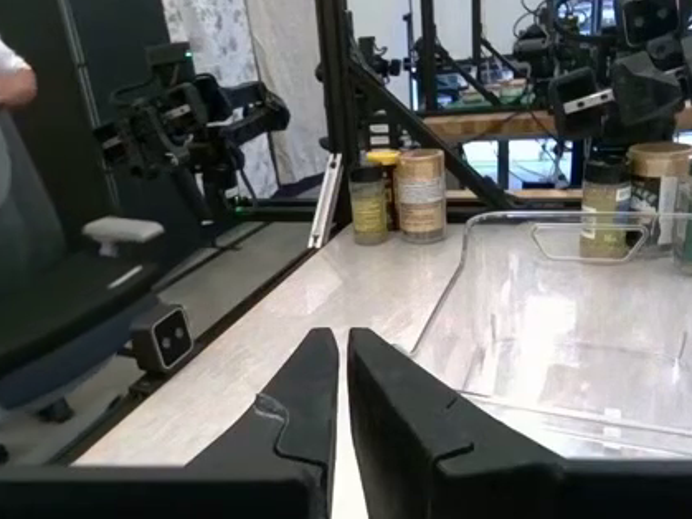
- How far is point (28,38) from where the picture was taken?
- Point (28,38) sits about 71.6 in away.
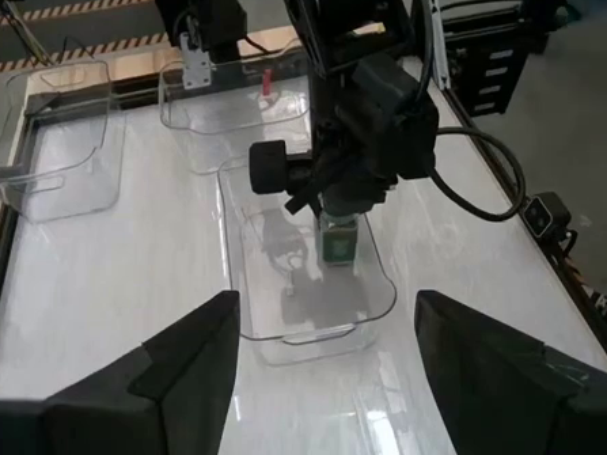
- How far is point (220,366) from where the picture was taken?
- Point (220,366) sits about 3.4 in away.
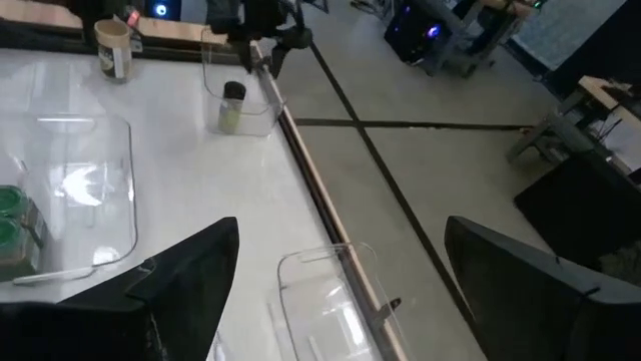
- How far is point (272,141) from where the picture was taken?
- Point (272,141) sits about 29.8 in away.
